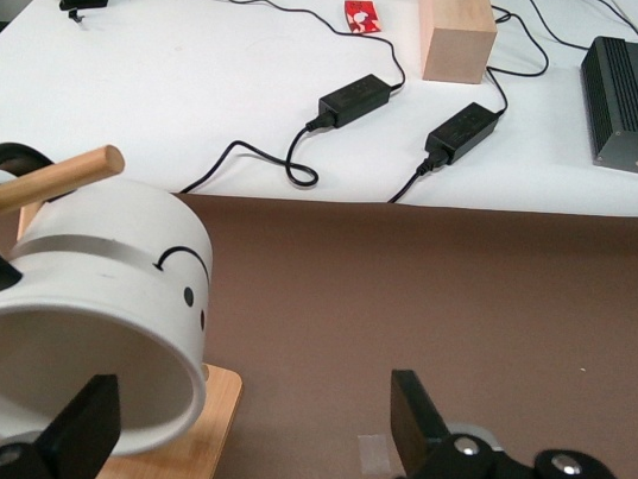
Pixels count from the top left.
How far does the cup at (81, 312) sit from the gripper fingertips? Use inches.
~2.6 inches

